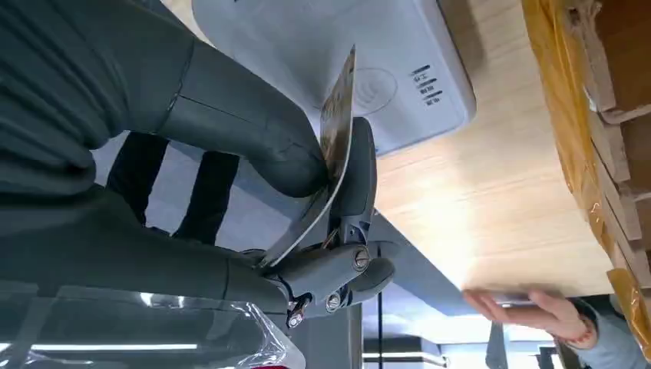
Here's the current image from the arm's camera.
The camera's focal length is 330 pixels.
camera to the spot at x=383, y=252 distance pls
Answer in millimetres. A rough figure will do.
2468mm
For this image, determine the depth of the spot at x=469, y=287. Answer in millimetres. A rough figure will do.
497mm
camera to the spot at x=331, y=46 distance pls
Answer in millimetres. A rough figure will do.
141mm
